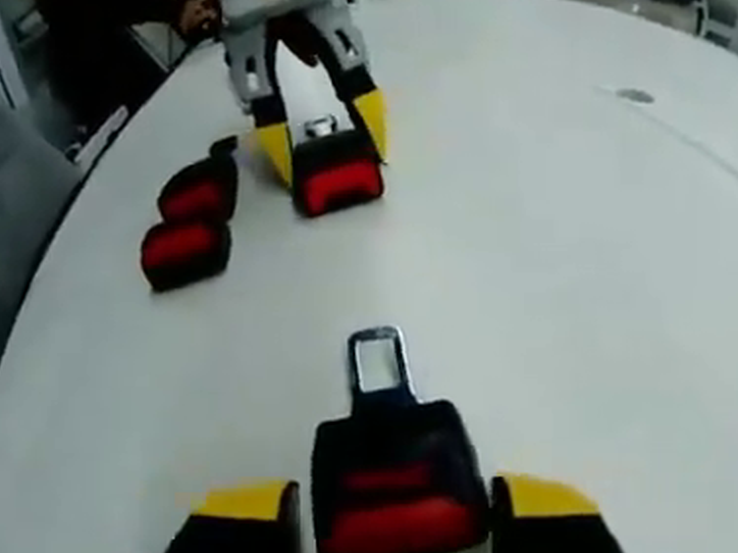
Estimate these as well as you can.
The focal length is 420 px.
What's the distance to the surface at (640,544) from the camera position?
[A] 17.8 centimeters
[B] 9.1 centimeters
B
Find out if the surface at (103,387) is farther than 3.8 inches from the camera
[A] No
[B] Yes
B
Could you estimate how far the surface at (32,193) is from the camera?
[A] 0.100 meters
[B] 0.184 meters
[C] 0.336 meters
C
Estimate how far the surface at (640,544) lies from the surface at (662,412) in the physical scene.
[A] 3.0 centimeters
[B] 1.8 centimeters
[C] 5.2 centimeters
C
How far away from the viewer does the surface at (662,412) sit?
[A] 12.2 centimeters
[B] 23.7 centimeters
A
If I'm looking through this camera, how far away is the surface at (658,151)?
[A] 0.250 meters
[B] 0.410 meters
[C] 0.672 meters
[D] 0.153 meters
A
